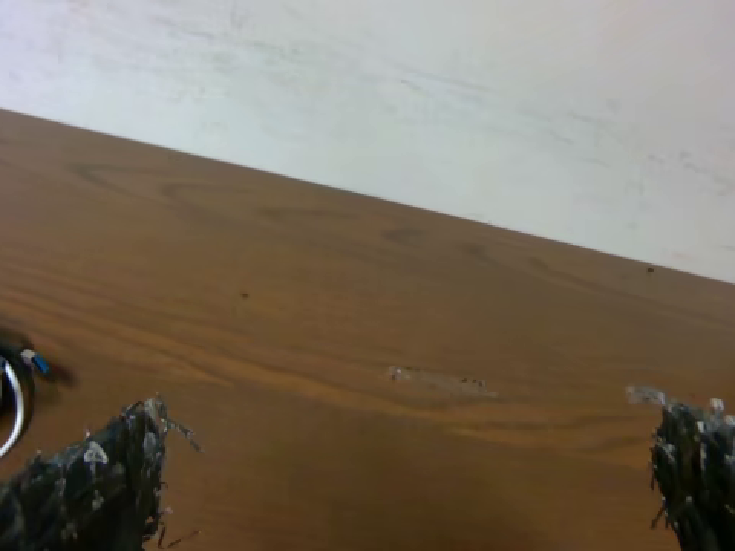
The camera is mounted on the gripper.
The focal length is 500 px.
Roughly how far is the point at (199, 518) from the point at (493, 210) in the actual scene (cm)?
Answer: 47.7cm
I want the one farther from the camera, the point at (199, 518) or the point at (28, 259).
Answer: The point at (28, 259)
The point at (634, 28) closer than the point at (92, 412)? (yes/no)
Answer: No
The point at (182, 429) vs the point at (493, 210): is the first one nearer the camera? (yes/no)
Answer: Yes
